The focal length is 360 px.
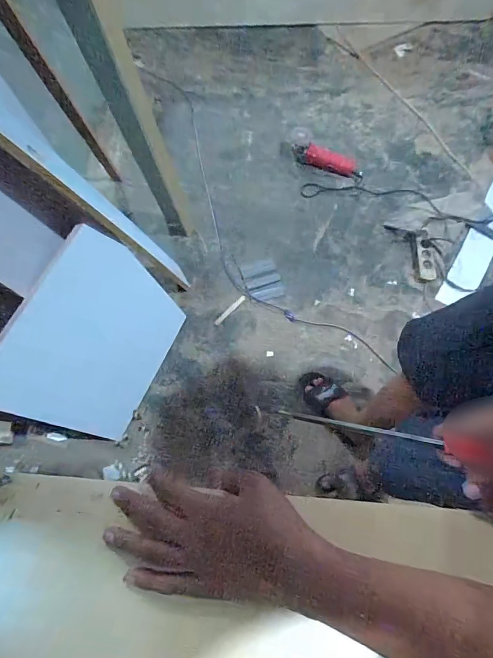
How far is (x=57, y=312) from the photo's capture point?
1014mm

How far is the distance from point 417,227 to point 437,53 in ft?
2.760

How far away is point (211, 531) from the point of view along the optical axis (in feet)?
1.051

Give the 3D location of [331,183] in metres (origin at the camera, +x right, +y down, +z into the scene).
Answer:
(0.317, -0.539, 1.355)

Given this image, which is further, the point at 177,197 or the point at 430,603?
the point at 177,197

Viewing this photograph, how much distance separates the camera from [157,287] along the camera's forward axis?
1.139 metres

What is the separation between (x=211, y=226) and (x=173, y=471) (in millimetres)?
836

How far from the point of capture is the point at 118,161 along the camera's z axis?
4.442ft

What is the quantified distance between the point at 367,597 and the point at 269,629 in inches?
3.26

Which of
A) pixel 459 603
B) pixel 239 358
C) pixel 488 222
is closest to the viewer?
pixel 459 603

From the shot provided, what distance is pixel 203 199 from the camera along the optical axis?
135.9cm

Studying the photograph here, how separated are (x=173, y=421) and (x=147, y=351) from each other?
230mm

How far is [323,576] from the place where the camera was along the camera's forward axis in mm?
305

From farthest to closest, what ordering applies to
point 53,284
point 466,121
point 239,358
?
point 466,121
point 239,358
point 53,284

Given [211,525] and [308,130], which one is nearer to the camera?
[211,525]

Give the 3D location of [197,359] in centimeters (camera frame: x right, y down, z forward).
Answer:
(-15.7, 9.6, 116.7)

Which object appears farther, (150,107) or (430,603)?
(150,107)

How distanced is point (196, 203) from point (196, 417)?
0.767 m

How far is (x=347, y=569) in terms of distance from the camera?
308 mm

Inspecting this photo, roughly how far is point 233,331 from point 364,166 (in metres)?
0.809

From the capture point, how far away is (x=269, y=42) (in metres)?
1.517

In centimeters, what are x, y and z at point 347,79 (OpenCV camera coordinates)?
(41.3, -102.2, 149.3)

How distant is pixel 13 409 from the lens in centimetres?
92.8
